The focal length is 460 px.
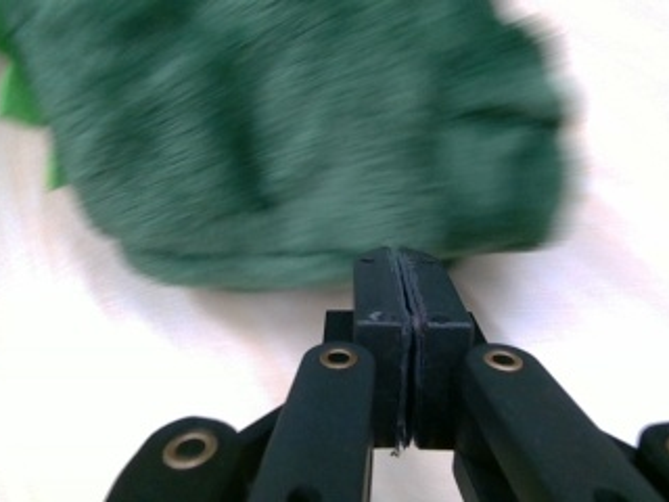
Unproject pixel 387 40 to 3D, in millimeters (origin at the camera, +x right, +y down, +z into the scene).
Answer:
(13, -50, 107)

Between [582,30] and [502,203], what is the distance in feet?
0.47

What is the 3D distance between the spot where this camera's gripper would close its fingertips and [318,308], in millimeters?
36

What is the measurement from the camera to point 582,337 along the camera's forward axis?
0.424 feet

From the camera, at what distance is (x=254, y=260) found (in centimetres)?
11.6

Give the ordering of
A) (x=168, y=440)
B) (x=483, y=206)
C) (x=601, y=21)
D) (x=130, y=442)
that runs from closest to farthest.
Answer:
(x=168, y=440), (x=483, y=206), (x=130, y=442), (x=601, y=21)

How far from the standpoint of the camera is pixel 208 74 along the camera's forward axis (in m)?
0.11

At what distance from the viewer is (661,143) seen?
0.16 metres

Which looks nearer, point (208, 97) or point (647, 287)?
point (208, 97)

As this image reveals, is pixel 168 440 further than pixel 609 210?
No

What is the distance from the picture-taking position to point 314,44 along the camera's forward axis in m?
0.11

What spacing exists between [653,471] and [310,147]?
91 mm

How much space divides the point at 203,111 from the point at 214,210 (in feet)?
0.07

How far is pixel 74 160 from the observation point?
0.10 metres

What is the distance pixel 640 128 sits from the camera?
0.524ft

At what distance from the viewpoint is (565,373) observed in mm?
125

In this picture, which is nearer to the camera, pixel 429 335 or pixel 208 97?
pixel 429 335

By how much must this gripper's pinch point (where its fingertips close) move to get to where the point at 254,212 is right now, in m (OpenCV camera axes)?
(-0.031, -0.015, -0.005)

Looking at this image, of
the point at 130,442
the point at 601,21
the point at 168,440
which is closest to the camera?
the point at 168,440

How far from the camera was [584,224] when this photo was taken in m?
0.14

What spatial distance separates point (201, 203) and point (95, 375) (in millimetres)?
77

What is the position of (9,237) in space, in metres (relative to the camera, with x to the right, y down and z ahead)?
(-0.121, -0.005, 0.172)

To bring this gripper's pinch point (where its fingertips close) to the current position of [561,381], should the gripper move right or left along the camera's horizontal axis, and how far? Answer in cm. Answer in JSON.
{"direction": "right", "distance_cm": 5.1}

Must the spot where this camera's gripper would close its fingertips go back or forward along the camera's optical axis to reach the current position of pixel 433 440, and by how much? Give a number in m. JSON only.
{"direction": "back", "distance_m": 0.036}

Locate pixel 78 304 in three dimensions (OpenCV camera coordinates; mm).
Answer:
(-86, 18, 155)

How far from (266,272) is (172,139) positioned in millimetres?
38

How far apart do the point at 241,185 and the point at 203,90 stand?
0.89 inches
